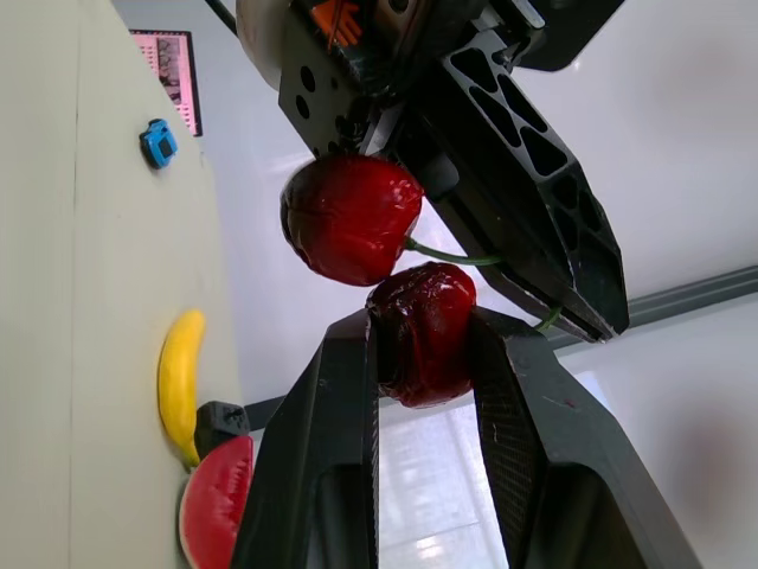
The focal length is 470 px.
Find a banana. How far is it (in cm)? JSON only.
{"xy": [179, 377], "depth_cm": 43.6}
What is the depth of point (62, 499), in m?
0.276
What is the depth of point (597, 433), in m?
0.061
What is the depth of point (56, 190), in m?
0.354
